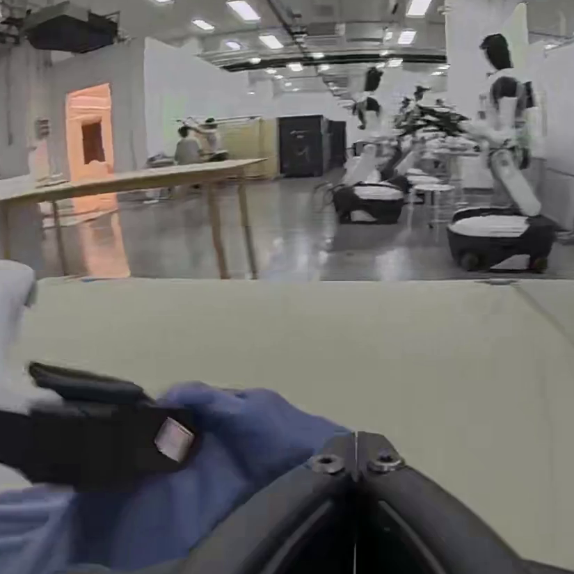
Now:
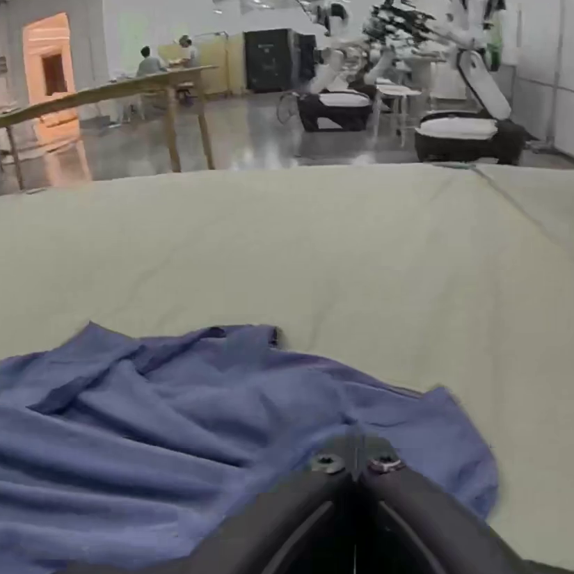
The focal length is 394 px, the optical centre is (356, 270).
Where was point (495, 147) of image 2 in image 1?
[526, 244]
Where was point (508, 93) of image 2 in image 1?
[537, 187]
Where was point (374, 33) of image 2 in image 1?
[406, 126]
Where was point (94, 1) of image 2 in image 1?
[136, 76]
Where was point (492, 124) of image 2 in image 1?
[524, 221]
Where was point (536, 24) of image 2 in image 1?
[561, 113]
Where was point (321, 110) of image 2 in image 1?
[356, 203]
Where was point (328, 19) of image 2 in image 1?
[362, 113]
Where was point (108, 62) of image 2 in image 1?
[147, 138]
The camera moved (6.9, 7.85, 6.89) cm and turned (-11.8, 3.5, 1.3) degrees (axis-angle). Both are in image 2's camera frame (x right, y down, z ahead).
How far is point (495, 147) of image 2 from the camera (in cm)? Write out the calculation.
In image 1: (526, 244)
Lens distortion: too large to triangulate
Depth ≈ 222.4 cm
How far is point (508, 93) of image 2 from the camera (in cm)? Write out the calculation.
In image 1: (537, 187)
Lens distortion: too large to triangulate
Depth ≈ 361.2 cm
